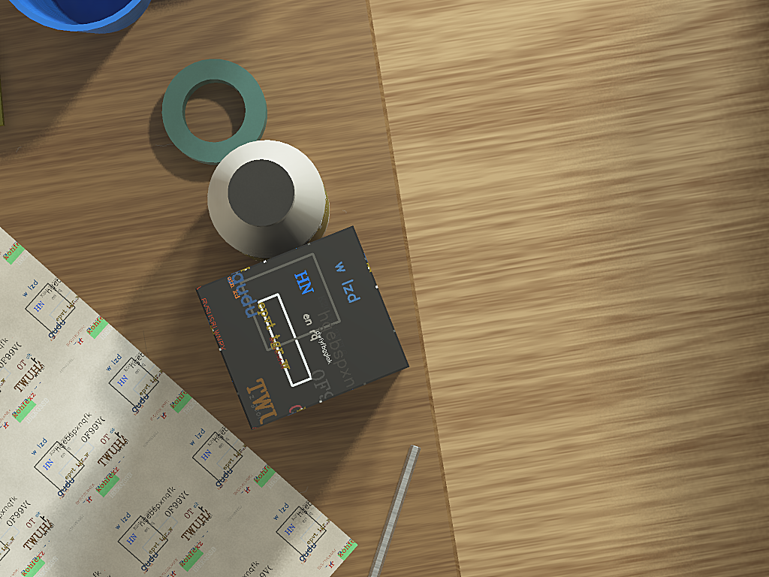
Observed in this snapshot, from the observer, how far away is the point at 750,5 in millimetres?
2161

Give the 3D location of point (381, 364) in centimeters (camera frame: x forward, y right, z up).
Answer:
(117.2, -0.1, -3.3)

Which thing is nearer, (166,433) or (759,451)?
(166,433)

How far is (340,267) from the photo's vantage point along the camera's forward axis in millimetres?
1173

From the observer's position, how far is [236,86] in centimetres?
135.3

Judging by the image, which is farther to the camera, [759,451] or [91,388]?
[759,451]

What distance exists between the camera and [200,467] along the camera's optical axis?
1.368 meters

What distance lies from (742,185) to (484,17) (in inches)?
9.77

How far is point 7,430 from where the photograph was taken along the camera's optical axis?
136.8 centimetres

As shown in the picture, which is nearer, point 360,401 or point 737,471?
point 360,401

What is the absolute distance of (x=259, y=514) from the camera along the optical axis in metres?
1.367

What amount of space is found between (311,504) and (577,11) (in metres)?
0.883

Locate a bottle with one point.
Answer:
(267, 200)

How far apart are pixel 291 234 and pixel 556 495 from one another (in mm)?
951

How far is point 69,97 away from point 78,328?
119 millimetres

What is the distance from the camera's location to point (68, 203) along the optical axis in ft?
4.496

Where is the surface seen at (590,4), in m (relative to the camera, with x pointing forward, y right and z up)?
(2.162, 0.166, 0.229)

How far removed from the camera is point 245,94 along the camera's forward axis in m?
1.353
